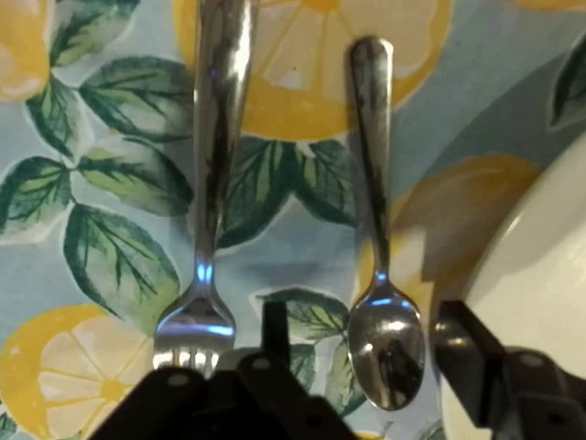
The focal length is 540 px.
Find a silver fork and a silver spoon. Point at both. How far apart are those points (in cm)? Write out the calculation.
Silver fork: at (195, 331), depth ≈ 19.0 cm
Silver spoon: at (384, 325), depth ≈ 19.0 cm
Gap in the image plane ≈ 6.7 cm
Depth gap = 19.0 - 19.0 = 0.0 cm
Straight-line distance = √(gap in the image plane² + depth gap²) = √(6.7² + 0.0²) = 6.7 cm
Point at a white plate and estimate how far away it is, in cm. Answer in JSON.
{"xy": [579, 259], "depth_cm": 19.4}
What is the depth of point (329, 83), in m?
0.160
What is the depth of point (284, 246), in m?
0.186
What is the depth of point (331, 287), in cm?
19.7
